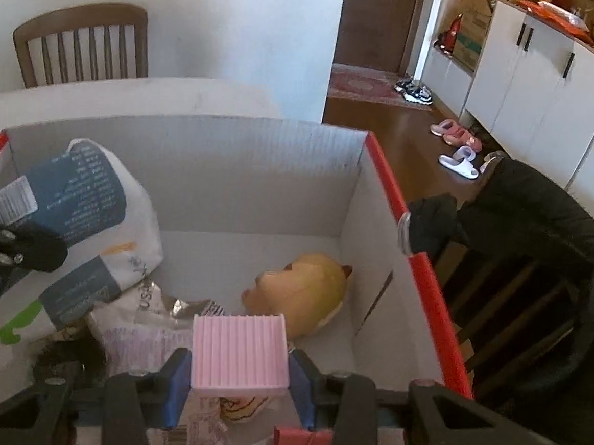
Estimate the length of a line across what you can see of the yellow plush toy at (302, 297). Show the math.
Actual size ~ 4.5 cm
Edges: (287, 265), (317, 329)
Apparent size = sqrt((317 - 287)**2 + (329 - 265)**2) = 71 px
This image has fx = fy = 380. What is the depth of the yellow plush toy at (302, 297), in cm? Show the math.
Distance from the camera = focal length * actual size / apparent size = 380 * 4.5 / 71 = 24.1 cm
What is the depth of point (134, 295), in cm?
22.0
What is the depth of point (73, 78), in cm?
108.3
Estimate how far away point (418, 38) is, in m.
2.269
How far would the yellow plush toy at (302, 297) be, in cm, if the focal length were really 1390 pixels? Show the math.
Distance from the camera = focal length * actual size / apparent size = 1390 * 4.5 / 71 = 88.1 cm
